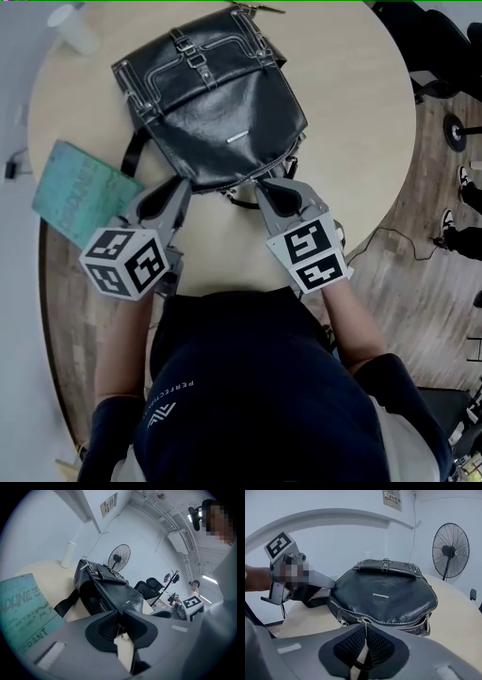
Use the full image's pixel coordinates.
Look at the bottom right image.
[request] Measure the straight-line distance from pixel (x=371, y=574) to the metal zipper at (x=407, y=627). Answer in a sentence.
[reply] They're about 7.2 in apart.
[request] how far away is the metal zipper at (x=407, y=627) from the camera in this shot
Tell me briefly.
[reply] Around 4.0 in.
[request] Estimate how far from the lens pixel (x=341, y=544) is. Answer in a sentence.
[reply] The camera is 36.5 in from pixel (x=341, y=544).
